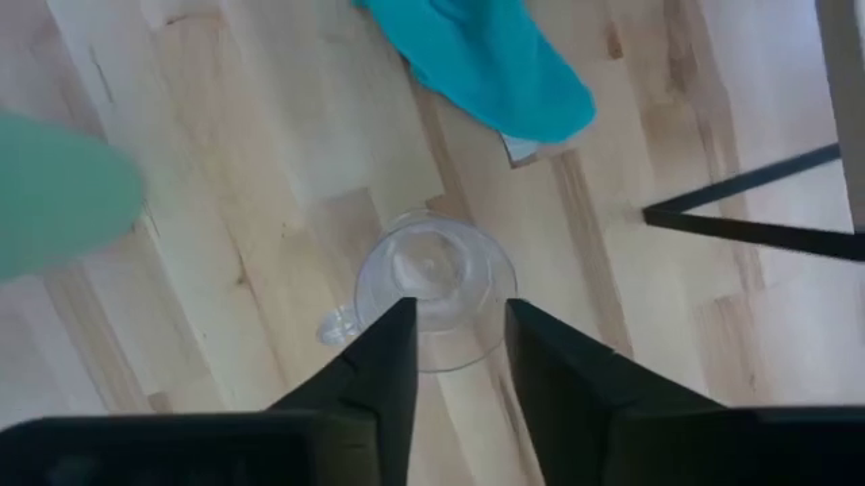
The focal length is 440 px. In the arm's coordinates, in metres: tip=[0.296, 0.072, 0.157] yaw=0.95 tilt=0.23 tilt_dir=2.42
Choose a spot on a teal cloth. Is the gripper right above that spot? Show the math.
Teal cloth: pixel (481, 56)
Where the gripper would land: (441, 235)
Error right in the picture ≈ 0.019 m
Error up in the picture ≈ 0.099 m
Picture right, in the arm's axes = (cos(yaw), sin(yaw)) = (cos(0.95), sin(0.95)) = (0.582, 0.813)
Picture up, in the arm's axes = (-sin(yaw), cos(yaw)) = (-0.813, 0.582)
Move = error right · picture right + error up · picture up = 0.019 · (0.582, 0.813) + 0.099 · (-0.813, 0.582) = (-0.069, 0.073) m
New position = tip + move = (0.296, 0.072) + (-0.069, 0.073) = (0.227, 0.145) m
Distance to move = √((-0.069)² + 0.073²) = 0.100 m
Lined up (within 0.02 m)? 0.100 ≥ 0.02, so no
